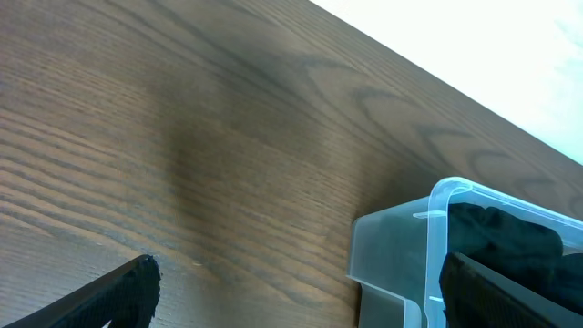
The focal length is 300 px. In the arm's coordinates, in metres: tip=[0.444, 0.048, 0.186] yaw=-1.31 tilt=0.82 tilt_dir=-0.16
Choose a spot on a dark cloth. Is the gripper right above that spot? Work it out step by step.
Dark cloth: at (511, 244)
Spot straight below the gripper: (205, 255)
Gap right in the image: about 0.239 m
Gap up in the image: about 0.011 m
Image right, in the arm's axes = (cos(yaw), sin(yaw)) = (cos(-1.31), sin(-1.31)) = (0.258, -0.966)
Image up, in the arm's axes = (-sin(yaw), cos(yaw)) = (0.966, 0.258)
Move = gap right * image right + gap up * image up = 0.239 * (0.258, -0.966) + 0.011 * (0.966, 0.258) = (0.072, -0.228) m
Target = tip + move = (0.444, 0.048) + (0.072, -0.228) = (0.516, -0.180) m
Distance to move = sqrt(0.072^2 + (-0.228)^2) = 0.239 m
Lined up (within 0.02 m)? 0.239 >= 0.02, so no
